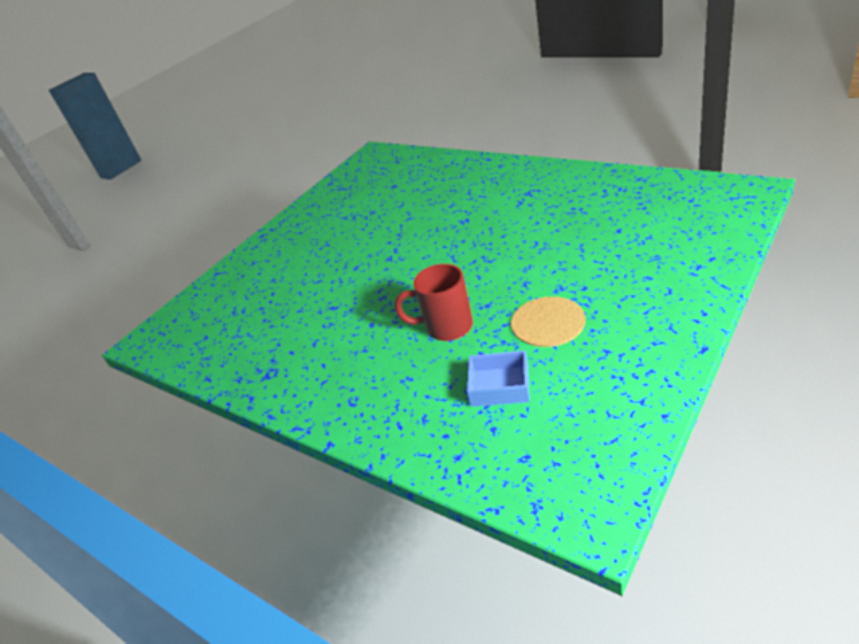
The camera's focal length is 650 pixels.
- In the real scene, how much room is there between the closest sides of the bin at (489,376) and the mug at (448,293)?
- 7.2 cm
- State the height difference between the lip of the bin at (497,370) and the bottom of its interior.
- 2.6 cm
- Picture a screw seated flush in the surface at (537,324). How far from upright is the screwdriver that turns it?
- 0 degrees
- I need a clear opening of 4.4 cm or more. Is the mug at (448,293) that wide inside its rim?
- Yes
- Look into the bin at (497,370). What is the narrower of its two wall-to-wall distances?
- 5.9 cm
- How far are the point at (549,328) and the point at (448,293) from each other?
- 14.9 cm
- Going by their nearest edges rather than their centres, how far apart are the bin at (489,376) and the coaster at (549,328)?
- 3.9 cm
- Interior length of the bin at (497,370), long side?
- 6.8 cm
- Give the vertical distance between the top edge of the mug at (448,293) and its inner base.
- 8.2 cm
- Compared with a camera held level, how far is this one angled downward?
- 39 degrees
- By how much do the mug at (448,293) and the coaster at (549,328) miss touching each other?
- 5.7 cm
